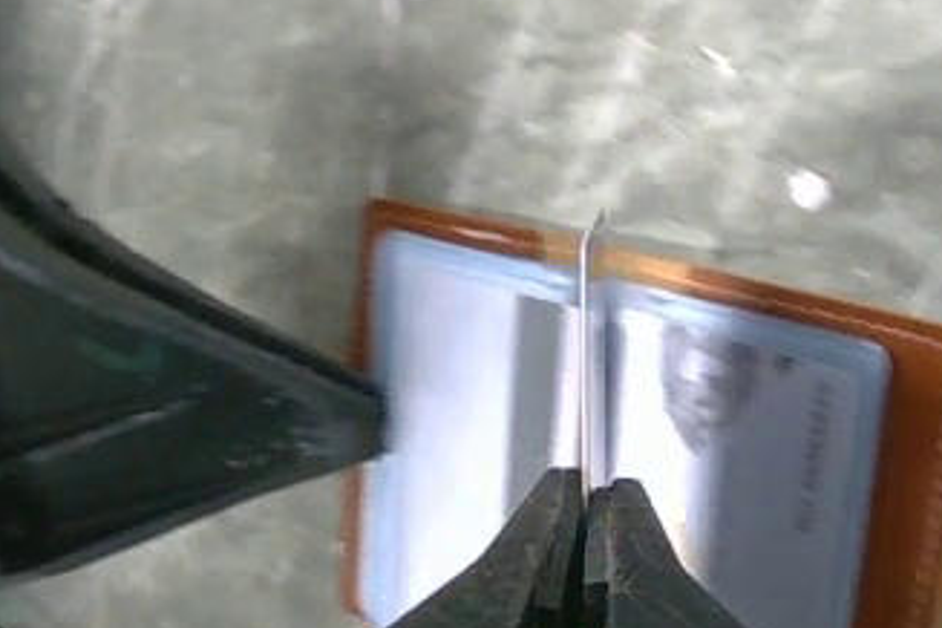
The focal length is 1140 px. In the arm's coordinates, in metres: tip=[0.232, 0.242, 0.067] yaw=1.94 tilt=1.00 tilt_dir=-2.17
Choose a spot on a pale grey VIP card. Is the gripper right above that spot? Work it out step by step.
Pale grey VIP card: at (741, 413)
Going straight down, the gripper lands at: (809, 440)
Offset right in the image ≈ -0.014 m
Offset up in the image ≈ 0.003 m
Image right, in the arm's axes = (cos(yaw), sin(yaw)) = (cos(1.94), sin(1.94)) = (-0.361, 0.933)
Image up, in the arm's axes = (-sin(yaw), cos(yaw)) = (-0.933, -0.361)
Move = offset right × image right + offset up × image up = -0.014 × (-0.361, 0.933) + 0.003 × (-0.933, -0.361) = (0.002, -0.014) m
Goal = tip + move = (0.232, 0.242) + (0.002, -0.014) = (0.234, 0.228) m
Distance to move = √(0.002² + (-0.014)²) = 0.014 m
Lined up (within 0.02 m)? 0.014 < 0.02, so yes
